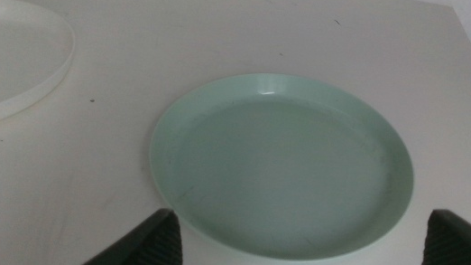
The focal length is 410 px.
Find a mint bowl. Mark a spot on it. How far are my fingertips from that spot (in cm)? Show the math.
Where the fingertips would meet: at (307, 235), depth ≈ 11.9 cm
Mint bowl: at (280, 164), depth ≈ 31.3 cm
Forward = object depth - fingertip depth = 31.3 - 11.9 = 19.4 cm
Right of the fingertips ≈ -1.0 cm
Down from the fingertips ≈ -0.3 cm
Distance = √(forward² + right² + down²) = √(19.4² + (-1.0)² + (-0.3)²) = 19.4 cm
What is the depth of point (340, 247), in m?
0.264
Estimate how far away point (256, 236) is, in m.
0.263
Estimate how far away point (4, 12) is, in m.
0.408
